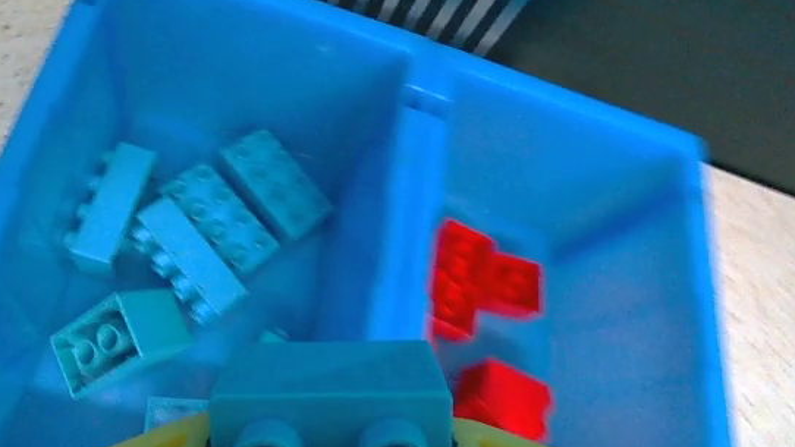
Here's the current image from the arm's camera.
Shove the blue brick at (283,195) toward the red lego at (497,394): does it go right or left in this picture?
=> right
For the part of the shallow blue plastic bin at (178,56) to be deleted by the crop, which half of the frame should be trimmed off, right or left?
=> left
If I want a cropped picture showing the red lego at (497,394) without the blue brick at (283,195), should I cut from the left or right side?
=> left
